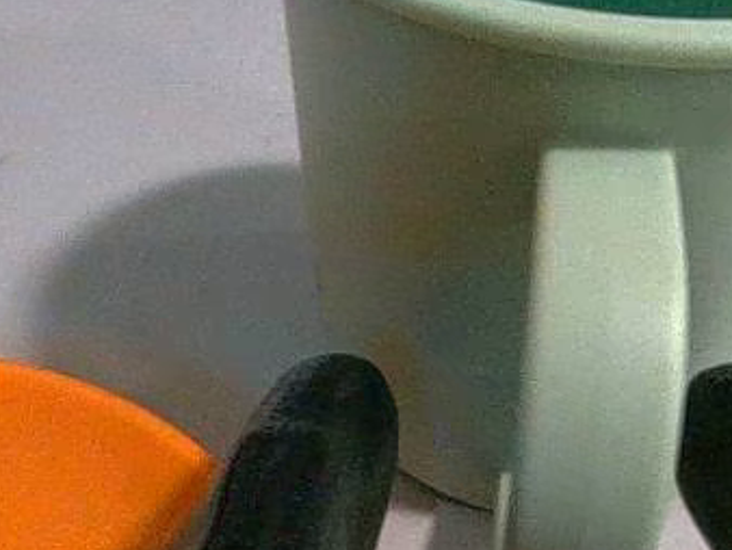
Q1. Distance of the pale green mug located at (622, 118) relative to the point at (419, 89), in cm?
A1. 2.0 centimetres

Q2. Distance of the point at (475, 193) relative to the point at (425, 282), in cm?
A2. 1.6 centimetres

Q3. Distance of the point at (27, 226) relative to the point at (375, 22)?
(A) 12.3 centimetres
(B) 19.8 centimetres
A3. (A) 12.3 centimetres

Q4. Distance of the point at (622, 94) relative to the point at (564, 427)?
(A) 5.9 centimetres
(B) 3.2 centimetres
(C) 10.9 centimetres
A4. (B) 3.2 centimetres

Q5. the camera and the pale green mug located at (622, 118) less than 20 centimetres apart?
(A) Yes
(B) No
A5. (A) Yes

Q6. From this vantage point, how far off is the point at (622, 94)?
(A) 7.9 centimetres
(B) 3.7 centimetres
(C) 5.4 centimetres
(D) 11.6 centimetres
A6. (A) 7.9 centimetres

